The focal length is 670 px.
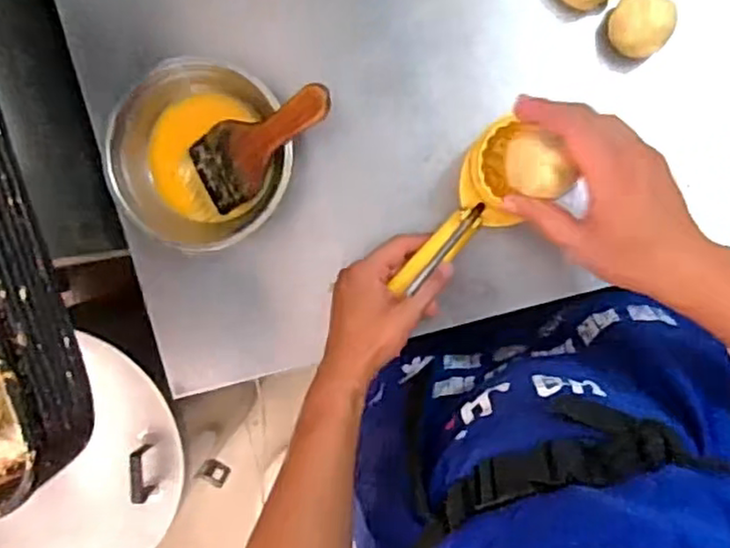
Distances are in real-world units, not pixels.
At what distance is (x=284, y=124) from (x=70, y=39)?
0.775ft

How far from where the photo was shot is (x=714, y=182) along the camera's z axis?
0.602 metres

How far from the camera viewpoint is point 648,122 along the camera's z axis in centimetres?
60.8

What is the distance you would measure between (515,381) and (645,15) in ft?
1.054

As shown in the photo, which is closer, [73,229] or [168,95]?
[168,95]

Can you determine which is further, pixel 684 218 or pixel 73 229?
pixel 73 229

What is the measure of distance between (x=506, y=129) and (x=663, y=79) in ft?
0.605

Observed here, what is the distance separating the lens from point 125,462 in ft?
2.948

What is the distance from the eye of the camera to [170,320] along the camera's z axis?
66.2 centimetres

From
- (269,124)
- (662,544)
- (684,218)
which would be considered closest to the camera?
(662,544)

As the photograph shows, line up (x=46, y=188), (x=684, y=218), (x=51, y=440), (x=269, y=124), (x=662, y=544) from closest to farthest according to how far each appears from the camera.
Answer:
1. (x=662, y=544)
2. (x=51, y=440)
3. (x=684, y=218)
4. (x=269, y=124)
5. (x=46, y=188)

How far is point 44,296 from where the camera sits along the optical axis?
44.4 cm

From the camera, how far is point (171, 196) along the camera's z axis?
2.064 feet

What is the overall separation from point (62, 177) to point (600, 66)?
52.4 centimetres

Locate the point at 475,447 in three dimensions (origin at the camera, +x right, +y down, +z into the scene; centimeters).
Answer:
(7.5, 11.7, 45.3)

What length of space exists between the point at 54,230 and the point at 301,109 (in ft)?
0.902

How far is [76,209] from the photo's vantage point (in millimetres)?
682

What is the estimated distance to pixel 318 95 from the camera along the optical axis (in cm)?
55.1

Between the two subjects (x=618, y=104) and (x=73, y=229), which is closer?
(x=618, y=104)

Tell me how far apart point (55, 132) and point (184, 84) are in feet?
0.558

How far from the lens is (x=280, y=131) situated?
0.579 meters

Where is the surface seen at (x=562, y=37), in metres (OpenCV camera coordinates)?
(0.176, -0.211, 0.595)

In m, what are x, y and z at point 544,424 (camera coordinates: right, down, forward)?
(0.118, 0.099, 0.439)
